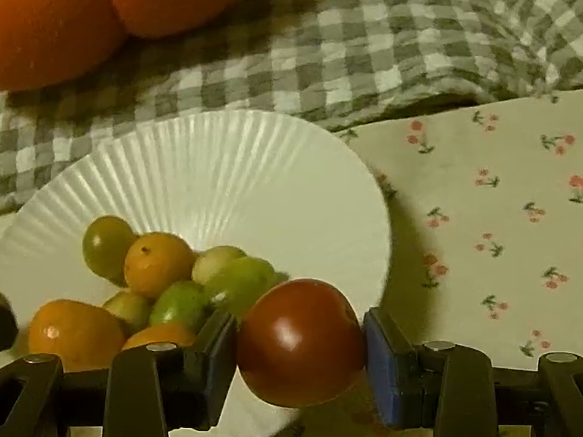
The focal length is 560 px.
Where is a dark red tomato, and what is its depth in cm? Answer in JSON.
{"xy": [300, 343], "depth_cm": 12.8}
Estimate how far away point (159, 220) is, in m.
0.30
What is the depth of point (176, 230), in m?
0.30
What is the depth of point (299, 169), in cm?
27.6
